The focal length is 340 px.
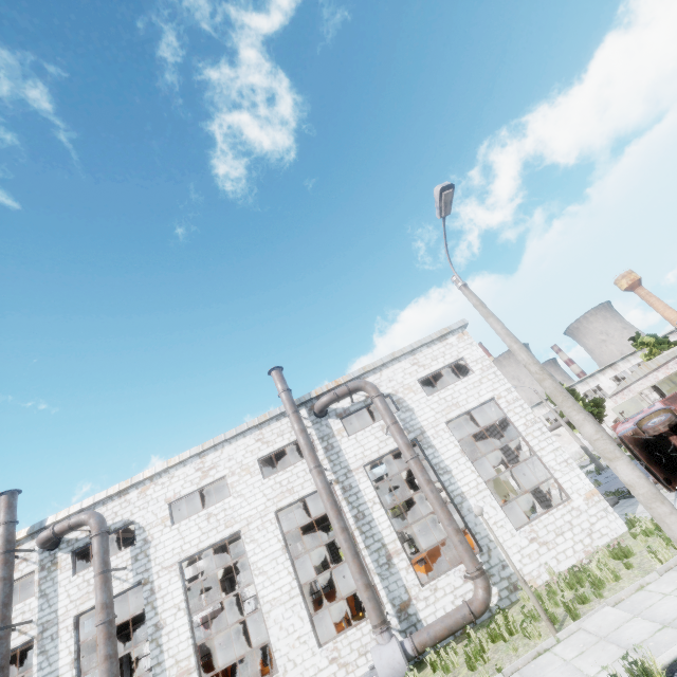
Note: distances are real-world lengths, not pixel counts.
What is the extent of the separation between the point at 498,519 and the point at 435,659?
552 cm

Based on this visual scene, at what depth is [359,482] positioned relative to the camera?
15547 mm

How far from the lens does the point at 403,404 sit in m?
17.2

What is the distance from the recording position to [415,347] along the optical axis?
18438mm

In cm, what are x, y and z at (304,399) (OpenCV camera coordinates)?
(-179, 316, 1761)

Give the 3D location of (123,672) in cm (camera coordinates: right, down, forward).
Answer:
(-1690, 2620, 2658)

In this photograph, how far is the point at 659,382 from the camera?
2712 centimetres

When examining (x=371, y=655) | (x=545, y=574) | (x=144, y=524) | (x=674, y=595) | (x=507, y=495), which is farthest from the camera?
(x=507, y=495)

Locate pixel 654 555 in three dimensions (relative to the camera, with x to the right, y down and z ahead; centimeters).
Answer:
(903, 622, 968)

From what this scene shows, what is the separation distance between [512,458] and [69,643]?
73.8 feet

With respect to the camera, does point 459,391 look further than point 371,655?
Yes

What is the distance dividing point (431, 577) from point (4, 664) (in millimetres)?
17062

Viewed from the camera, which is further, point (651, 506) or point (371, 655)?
point (371, 655)

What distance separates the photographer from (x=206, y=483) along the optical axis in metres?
16.2

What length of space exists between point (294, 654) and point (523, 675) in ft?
27.9

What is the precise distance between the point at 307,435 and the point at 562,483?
37.2 ft

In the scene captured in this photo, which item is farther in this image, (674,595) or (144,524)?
(144,524)

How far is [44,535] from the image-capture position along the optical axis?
1461cm

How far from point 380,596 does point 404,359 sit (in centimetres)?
1059

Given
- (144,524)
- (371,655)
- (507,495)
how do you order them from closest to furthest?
1. (371,655)
2. (144,524)
3. (507,495)

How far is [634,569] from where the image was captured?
10.3 m

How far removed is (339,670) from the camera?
12.4m

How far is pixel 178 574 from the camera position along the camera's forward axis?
1445cm
